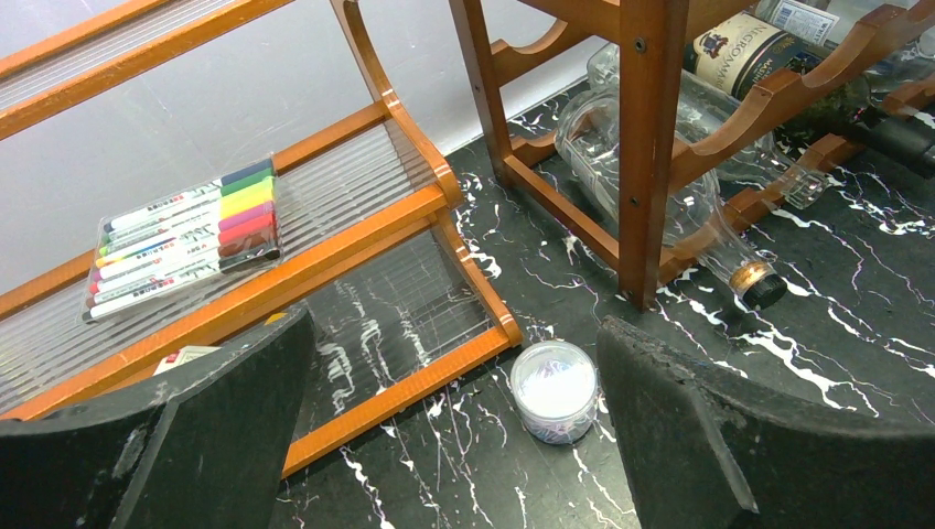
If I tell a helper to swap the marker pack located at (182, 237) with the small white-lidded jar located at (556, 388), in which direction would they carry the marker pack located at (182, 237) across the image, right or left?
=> Right.
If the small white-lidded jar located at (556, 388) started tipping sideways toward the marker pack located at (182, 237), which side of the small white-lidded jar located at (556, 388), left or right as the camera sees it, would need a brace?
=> Left.
